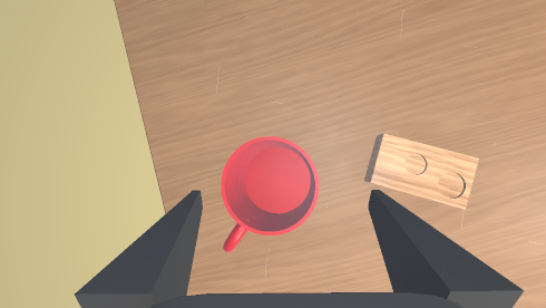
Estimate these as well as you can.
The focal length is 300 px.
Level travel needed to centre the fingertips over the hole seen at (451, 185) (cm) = 15.0
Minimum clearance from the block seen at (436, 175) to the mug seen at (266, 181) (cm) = 5.3
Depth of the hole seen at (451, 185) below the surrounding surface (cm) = 0.4
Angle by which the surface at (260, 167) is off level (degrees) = 0
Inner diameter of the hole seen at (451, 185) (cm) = 2.5
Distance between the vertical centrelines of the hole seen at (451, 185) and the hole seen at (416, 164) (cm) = 3.8
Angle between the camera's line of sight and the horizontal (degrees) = 85
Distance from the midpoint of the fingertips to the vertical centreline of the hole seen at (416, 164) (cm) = 12.0
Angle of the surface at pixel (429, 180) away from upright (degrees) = 90
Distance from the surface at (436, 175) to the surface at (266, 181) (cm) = 16.6
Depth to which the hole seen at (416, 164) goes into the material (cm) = 0.4
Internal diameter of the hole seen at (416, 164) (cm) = 2.1
